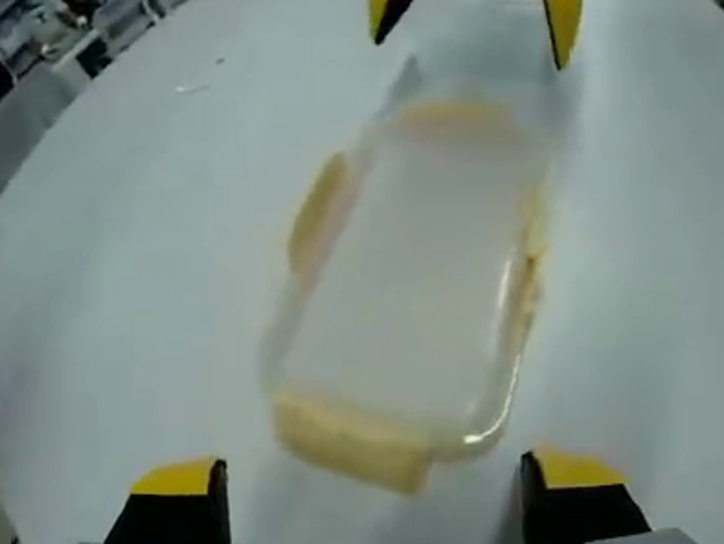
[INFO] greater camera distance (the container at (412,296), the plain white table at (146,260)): plain white table
